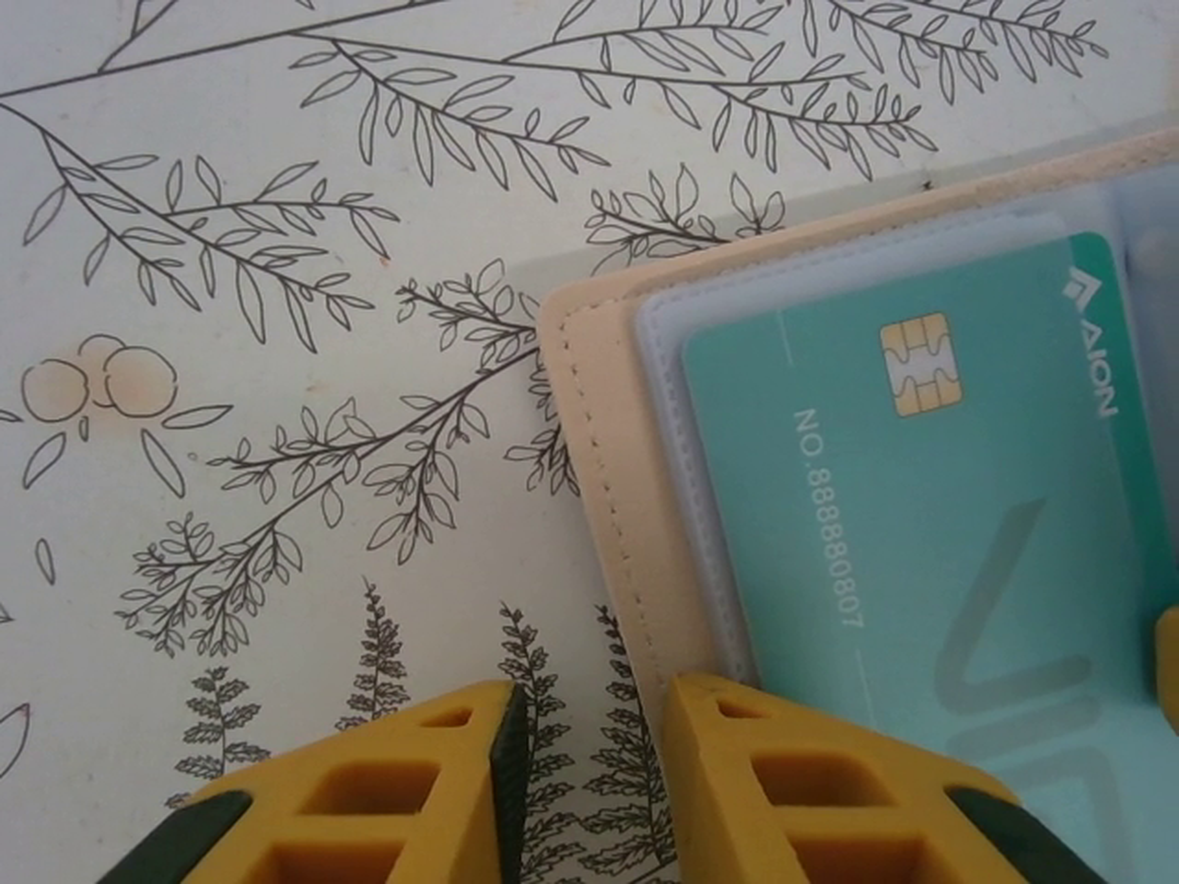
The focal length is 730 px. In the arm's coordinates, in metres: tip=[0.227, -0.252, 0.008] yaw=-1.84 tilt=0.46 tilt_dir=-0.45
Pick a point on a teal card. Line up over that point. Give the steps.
Teal card: pixel (922, 535)
Where the gripper would land: (594, 703)
Gap right in the image ≈ 0.040 m
Gap up in the image ≈ 0.023 m
Image right, in the arm's axes = (cos(yaw), sin(yaw)) = (cos(-1.84), sin(-1.84)) = (-0.266, -0.964)
Image up, in the arm's axes = (-sin(yaw), cos(yaw)) = (0.964, -0.266)
Move = gap right × image right + gap up × image up = 0.040 × (-0.266, -0.964) + 0.023 × (0.964, -0.266) = (0.012, -0.045) m
Goal = tip + move = (0.227, -0.252) + (0.012, -0.045) = (0.239, -0.297) m
Distance to move = √(0.012² + (-0.045)²) = 0.047 m
Lined up before the move (within 0.02 m)? 0.047 ≥ 0.02, so no
